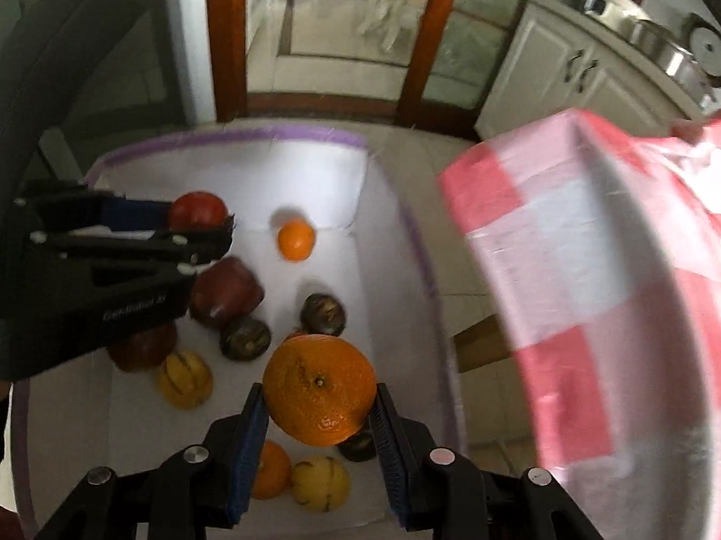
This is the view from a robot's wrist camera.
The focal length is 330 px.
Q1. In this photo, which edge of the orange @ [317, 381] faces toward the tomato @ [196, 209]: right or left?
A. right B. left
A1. B. left

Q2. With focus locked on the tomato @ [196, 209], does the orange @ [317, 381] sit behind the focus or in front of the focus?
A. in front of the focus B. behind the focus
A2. A. in front of the focus

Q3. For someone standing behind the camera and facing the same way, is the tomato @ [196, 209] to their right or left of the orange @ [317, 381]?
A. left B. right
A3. A. left

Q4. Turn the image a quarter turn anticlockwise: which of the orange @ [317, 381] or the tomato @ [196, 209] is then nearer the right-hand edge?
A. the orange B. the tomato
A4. A. the orange

